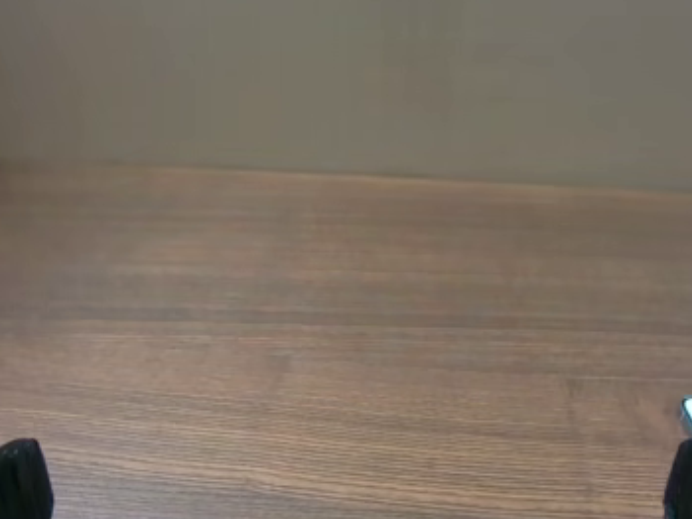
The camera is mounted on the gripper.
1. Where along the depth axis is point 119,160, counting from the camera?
Approximately 67.7 cm.
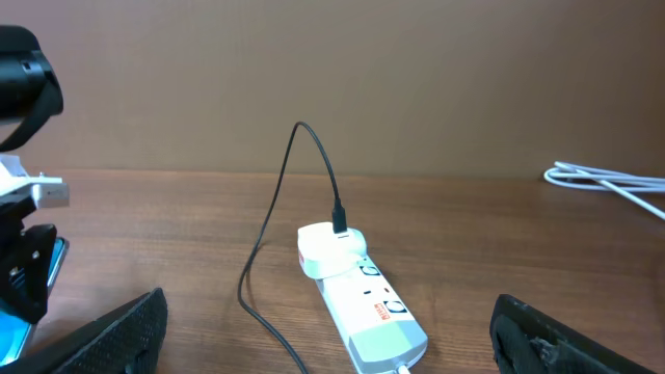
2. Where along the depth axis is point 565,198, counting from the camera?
Approximately 54.5 cm.
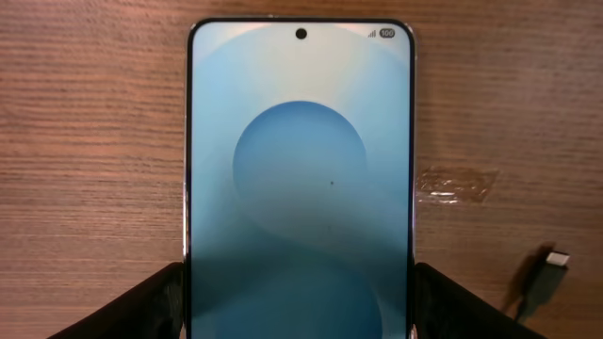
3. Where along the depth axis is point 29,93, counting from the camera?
Approximately 10.9 cm.
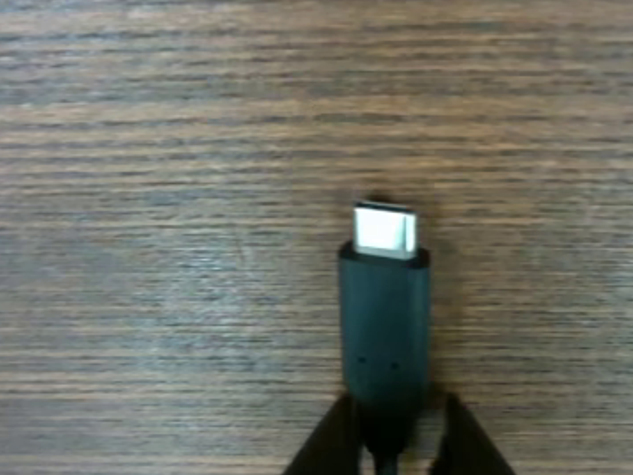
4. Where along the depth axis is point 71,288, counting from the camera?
Approximately 8.9 cm.
